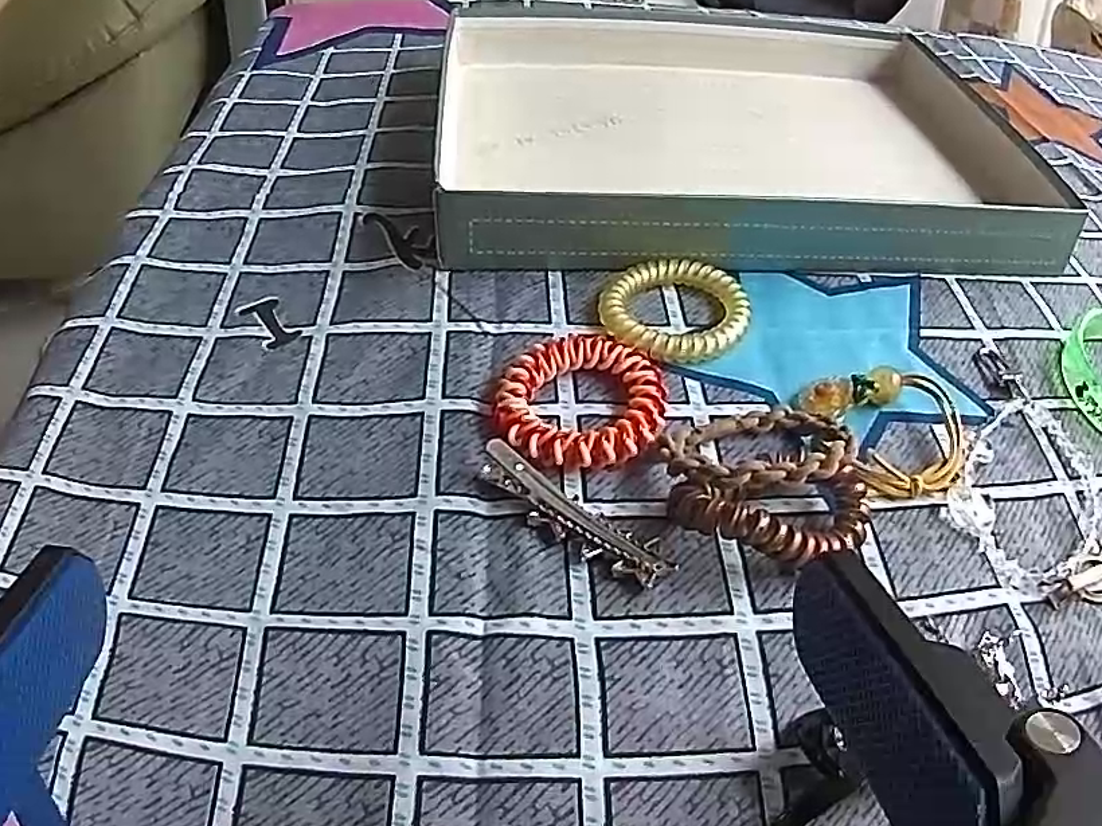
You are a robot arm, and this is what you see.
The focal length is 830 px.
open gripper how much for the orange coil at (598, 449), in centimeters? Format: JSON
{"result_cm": 5.5}

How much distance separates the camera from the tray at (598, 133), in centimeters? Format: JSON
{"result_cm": 40.2}

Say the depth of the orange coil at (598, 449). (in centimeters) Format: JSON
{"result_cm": 23.7}

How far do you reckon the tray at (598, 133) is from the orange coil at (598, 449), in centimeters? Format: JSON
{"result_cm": 21.2}

